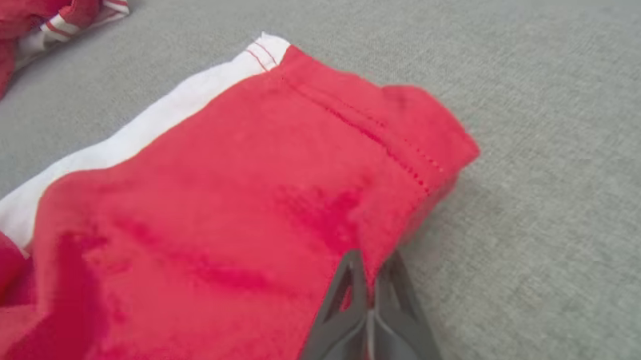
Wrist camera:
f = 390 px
[request] How far away from the viewer does the spot at pixel x=232, y=158 sit (inches)?
[reply] 6.2 inches
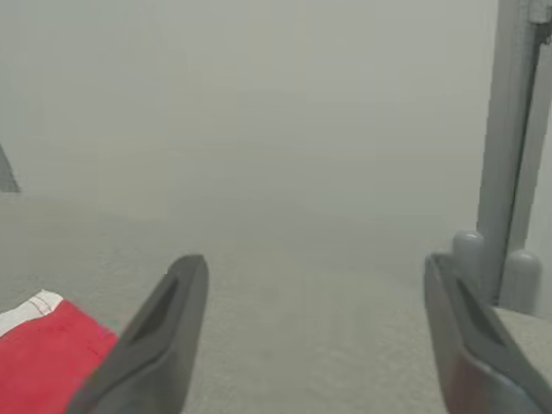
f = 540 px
[request] How far away from the viewer does the spot at pixel x=72, y=231 sit (inches)?
[reply] 19.3 inches
